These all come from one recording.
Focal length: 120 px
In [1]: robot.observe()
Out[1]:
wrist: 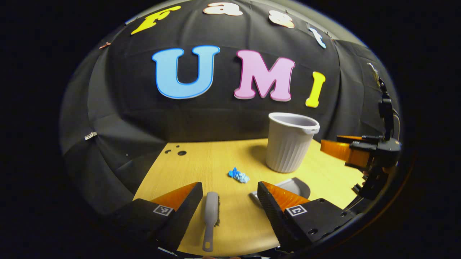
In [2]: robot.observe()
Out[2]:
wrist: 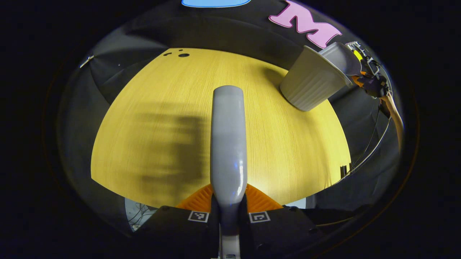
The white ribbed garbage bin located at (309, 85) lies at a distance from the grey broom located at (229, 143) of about 34.0 centimetres.
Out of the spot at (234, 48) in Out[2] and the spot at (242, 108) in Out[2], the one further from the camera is the spot at (234, 48) in Out[2].
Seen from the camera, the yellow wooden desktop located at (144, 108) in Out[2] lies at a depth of 23.1 centimetres.
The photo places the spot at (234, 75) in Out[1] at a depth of 52.7 centimetres.
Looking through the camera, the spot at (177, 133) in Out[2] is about 22.8 centimetres away.
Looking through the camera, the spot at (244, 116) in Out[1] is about 65.7 centimetres away.
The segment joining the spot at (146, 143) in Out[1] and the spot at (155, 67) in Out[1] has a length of 52.7 centimetres.
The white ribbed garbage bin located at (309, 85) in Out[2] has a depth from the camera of 26.3 centimetres.
